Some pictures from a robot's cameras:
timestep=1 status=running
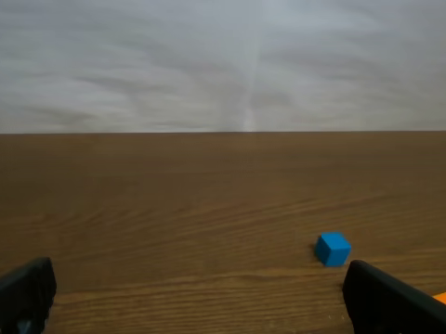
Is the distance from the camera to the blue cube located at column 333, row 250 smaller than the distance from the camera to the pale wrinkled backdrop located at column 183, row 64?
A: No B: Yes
B
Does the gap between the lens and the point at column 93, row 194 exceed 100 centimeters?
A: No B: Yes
A
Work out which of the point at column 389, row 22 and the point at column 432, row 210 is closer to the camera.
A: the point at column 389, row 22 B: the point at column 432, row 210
B
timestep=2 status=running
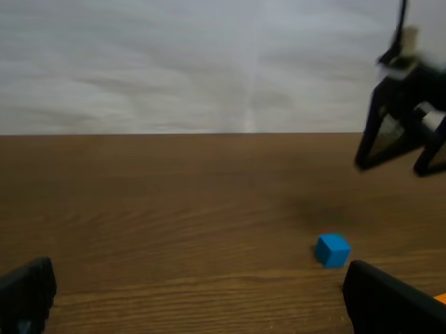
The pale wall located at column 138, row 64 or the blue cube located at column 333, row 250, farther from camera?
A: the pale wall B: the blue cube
A
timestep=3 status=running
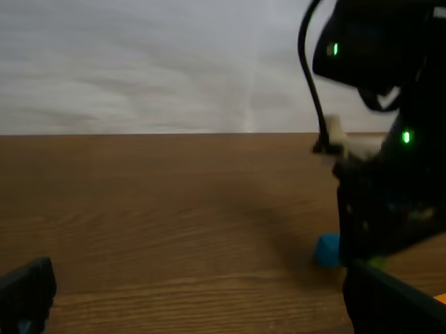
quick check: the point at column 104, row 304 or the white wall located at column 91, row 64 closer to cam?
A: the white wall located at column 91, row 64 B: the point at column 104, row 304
B
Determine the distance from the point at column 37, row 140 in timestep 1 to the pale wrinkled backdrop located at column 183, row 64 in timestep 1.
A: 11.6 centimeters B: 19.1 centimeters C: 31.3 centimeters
C
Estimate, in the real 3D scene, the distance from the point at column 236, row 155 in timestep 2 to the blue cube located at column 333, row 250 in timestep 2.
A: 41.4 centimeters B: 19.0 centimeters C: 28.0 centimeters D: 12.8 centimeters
C
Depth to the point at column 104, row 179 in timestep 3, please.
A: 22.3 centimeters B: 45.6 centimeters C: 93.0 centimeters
B
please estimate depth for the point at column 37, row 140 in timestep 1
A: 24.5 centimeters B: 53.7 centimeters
B
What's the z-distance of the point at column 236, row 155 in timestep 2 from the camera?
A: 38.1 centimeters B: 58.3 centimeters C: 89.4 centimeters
B
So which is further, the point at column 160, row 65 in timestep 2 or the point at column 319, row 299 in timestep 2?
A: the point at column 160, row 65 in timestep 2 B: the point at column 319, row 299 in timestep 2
A
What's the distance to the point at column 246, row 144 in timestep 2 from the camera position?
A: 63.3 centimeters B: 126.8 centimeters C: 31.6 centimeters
A
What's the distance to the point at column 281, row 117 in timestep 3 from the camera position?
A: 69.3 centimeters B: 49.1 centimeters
A
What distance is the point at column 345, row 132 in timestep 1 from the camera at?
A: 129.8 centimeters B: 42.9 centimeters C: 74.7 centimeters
C
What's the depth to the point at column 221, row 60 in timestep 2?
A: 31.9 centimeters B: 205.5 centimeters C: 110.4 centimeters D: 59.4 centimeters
D
